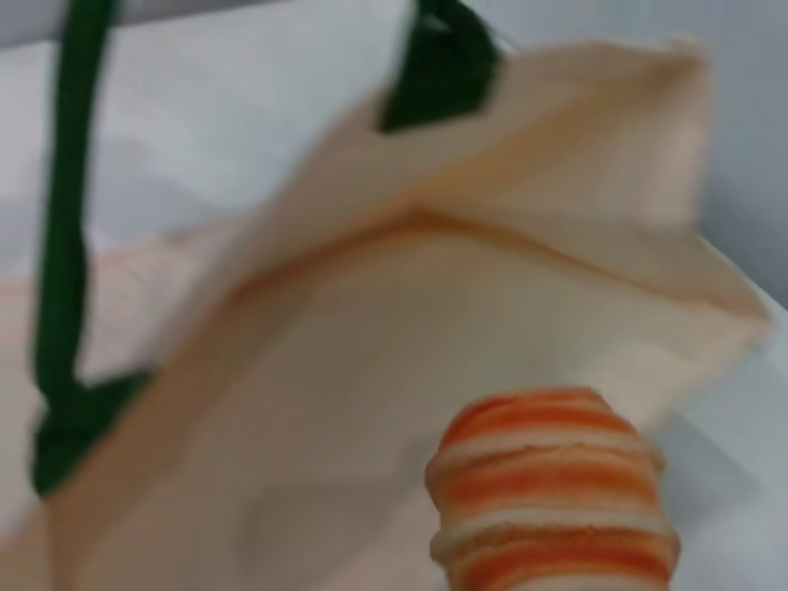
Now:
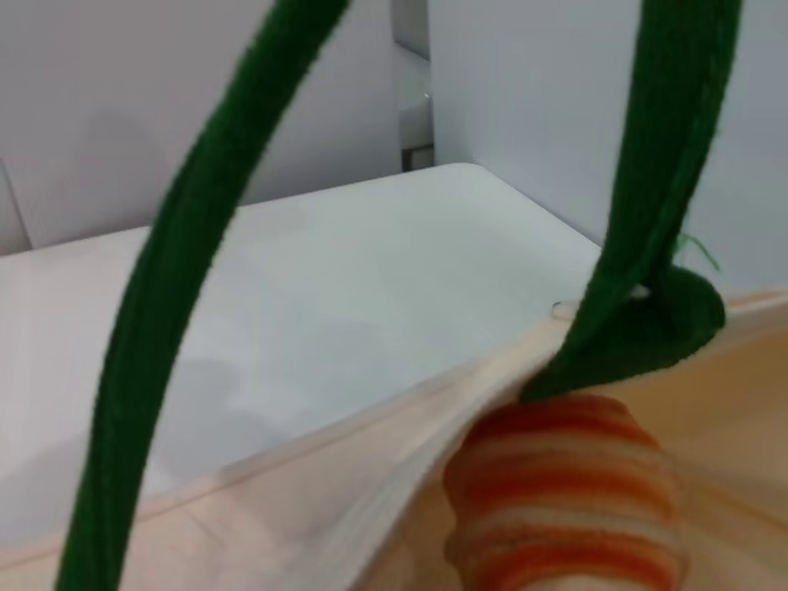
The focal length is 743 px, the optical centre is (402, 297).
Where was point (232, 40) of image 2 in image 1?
out of view
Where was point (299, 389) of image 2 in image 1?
[260, 191]
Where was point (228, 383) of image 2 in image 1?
[195, 183]
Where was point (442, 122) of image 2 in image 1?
out of view
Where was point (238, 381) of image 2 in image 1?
[204, 182]
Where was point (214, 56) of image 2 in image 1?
out of view
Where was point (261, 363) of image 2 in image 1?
[226, 168]
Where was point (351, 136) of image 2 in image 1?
out of view
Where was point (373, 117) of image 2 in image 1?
out of view
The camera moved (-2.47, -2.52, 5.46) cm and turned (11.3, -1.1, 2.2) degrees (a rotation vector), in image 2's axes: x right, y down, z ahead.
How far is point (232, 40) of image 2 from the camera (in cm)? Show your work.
Same point in image 1: out of view, so can't triangulate
Depth by eye ≈ 71.1 cm
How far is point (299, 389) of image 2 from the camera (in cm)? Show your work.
Same point in image 1: (260, 191)
Lens distortion: small
Corrected for the turn = (260, 191) rotated by (-11.3, 1.1, -2.2) degrees = (275, 344)
Disparity in y = 344 - 389 = -45 px
Pixels from centre = 344 - 297 = 47 px
Depth = (focal length * move down - pixels from centre * move ahead) / disparity = (743 * (-2.52) - 47 * 5.46) / (-45) = (-1872.36 - 256.62) / (-45) = -2128.98 / (-45) = 47.3 cm
